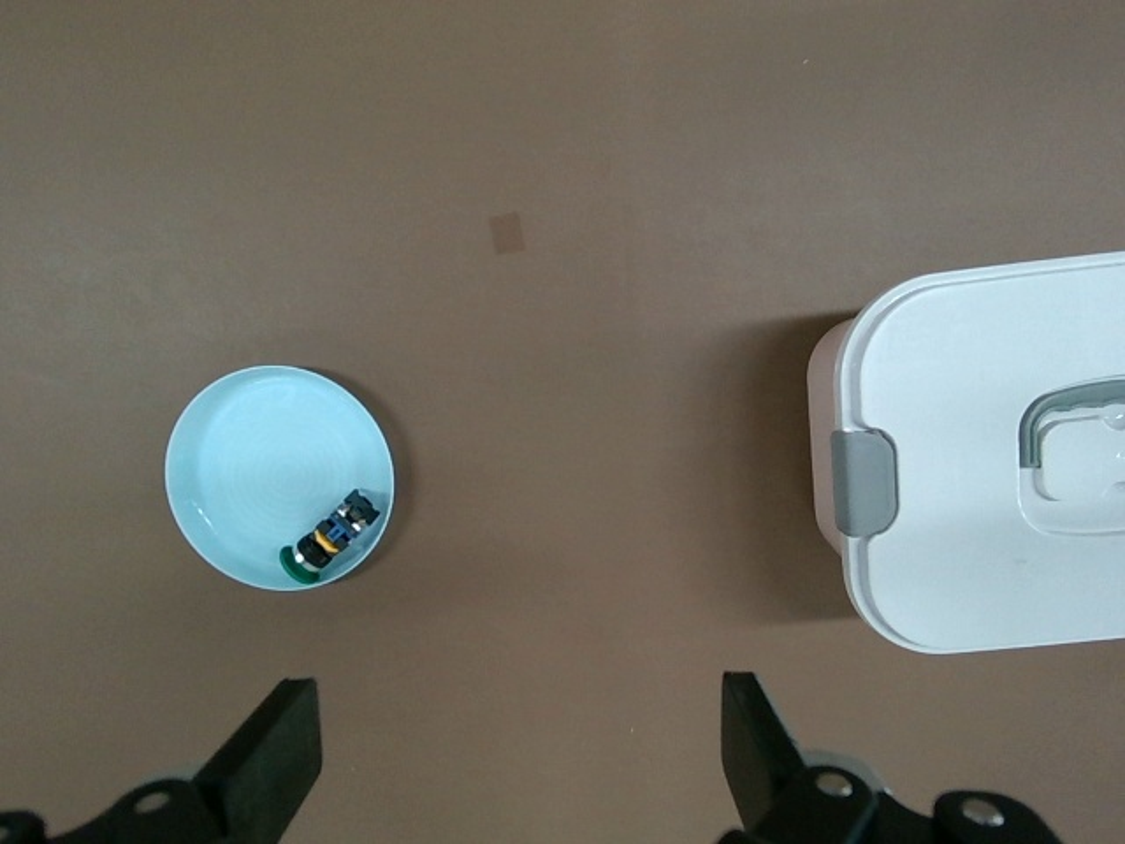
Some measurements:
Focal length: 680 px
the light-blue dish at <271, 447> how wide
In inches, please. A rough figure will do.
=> 7 inches.
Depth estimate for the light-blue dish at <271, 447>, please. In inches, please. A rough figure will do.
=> 22 inches.
